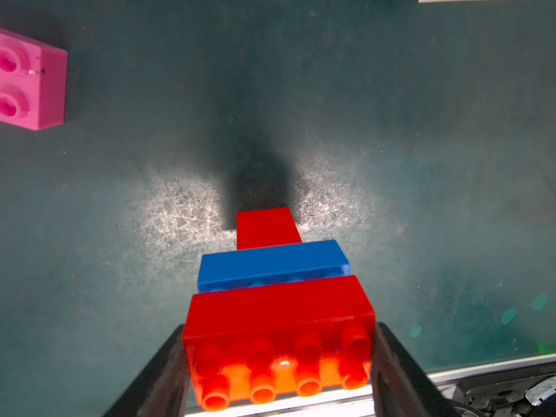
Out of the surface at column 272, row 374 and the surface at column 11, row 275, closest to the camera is the surface at column 272, row 374.
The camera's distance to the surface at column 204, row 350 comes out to 8 cm.
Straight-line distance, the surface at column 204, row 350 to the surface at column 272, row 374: 2 cm.
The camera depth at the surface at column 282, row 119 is 14 cm.
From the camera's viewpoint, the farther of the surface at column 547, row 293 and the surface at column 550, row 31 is the surface at column 547, row 293.
